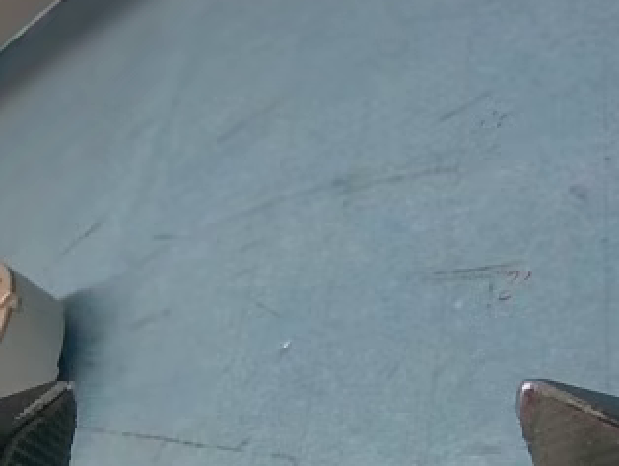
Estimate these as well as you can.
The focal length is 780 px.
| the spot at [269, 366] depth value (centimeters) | 24 |
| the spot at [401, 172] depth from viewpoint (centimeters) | 26 |
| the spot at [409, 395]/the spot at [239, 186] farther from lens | spot at [239, 186] |
